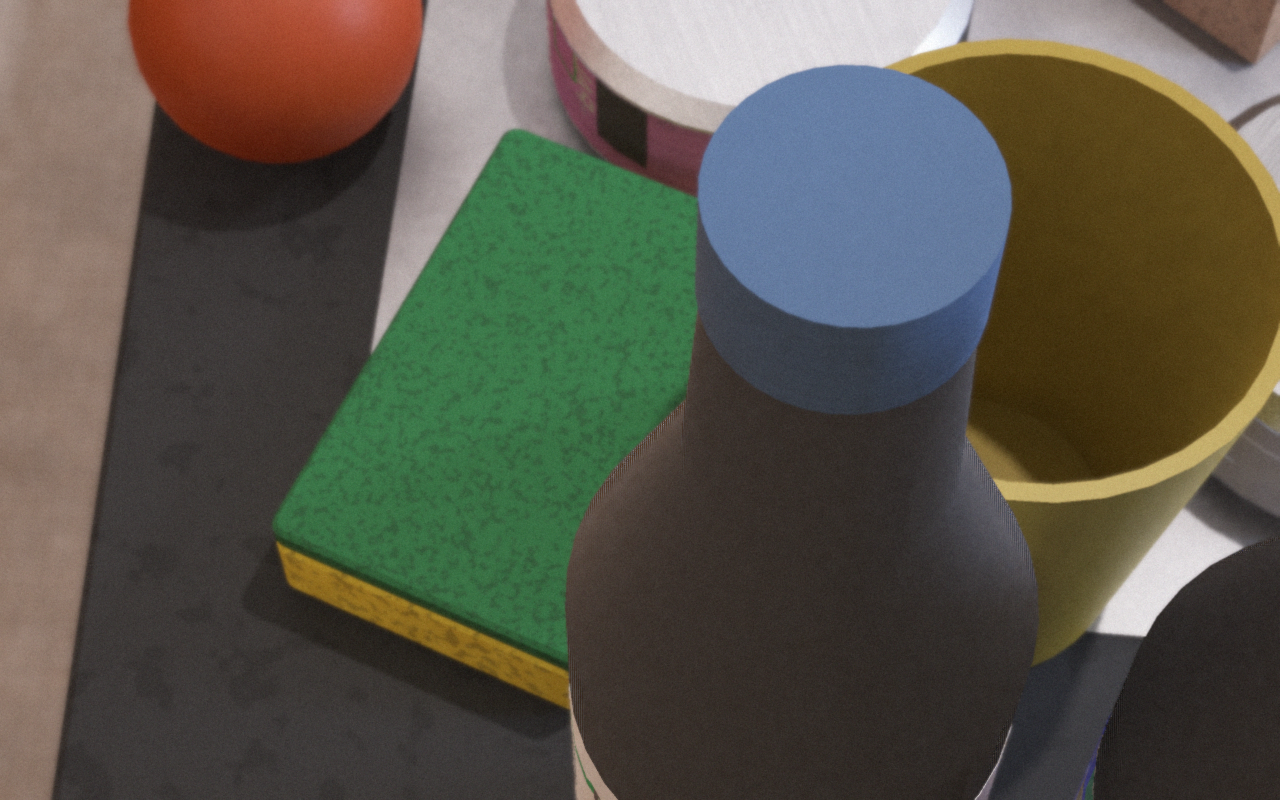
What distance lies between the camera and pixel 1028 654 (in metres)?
0.327

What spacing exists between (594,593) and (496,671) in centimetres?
15.2

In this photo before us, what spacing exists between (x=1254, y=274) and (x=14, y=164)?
94.8cm

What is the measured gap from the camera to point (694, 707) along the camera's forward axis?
311 mm

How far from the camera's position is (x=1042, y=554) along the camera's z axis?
0.408 m

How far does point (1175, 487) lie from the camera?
0.395m

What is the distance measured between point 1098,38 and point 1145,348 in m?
0.108

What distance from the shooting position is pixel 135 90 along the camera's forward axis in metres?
1.291

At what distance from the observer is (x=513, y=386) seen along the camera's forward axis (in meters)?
0.476

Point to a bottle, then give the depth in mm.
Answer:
[815, 478], 272 mm

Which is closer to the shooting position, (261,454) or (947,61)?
(947,61)

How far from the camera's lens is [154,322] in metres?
0.512

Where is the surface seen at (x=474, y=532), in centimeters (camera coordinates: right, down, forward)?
(-2.9, 2.3, 46.2)

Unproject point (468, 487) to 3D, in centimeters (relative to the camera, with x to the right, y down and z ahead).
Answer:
(-3.0, 1.6, 46.6)

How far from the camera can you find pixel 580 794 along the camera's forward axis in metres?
0.373

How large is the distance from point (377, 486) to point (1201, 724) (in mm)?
196

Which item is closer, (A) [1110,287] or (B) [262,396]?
(A) [1110,287]

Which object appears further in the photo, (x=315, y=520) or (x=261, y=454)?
(x=261, y=454)
